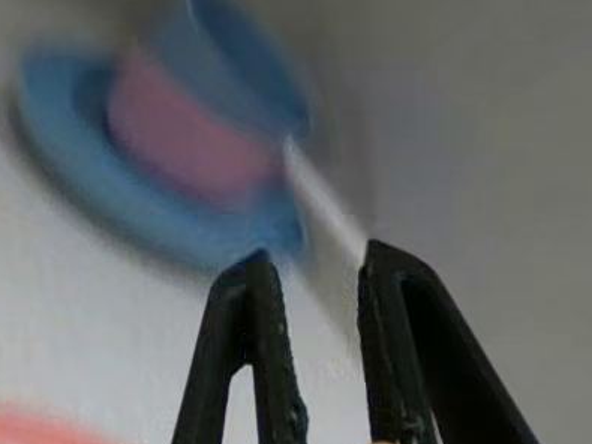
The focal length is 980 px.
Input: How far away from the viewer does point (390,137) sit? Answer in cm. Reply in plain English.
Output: About 62.7 centimetres from the camera.
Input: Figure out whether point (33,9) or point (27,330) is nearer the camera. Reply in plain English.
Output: Looks like point (27,330).
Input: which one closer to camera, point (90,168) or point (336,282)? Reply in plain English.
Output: Point (90,168) is closest.
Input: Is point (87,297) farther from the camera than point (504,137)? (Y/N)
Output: N
